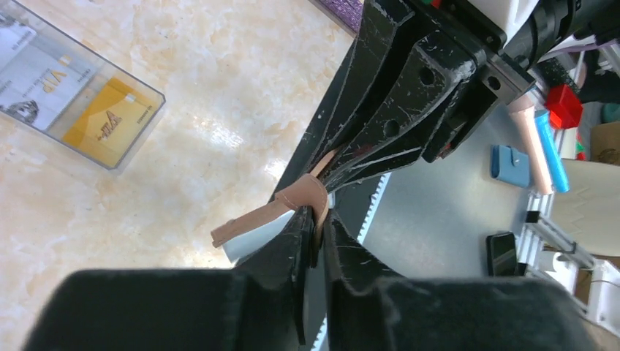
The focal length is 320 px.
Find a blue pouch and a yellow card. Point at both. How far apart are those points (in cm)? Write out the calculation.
Blue pouch: at (509, 164), depth ≈ 66.1 cm
Yellow card: at (110, 124), depth ≈ 33.9 cm
Difference across the image ≈ 63.3 cm
Depth difference = 66.1 - 33.9 = 32.2 cm
Total distance = √(difference across the image² + depth difference²) = √(63.3² + 32.2²) = 71.0 cm
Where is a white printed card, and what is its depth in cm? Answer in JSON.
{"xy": [36, 80], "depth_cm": 32.2}
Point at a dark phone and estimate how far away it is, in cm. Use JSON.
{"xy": [501, 252], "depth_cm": 63.6}
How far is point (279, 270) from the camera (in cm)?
7.6
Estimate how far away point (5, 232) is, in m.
0.312
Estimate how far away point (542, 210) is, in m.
0.734
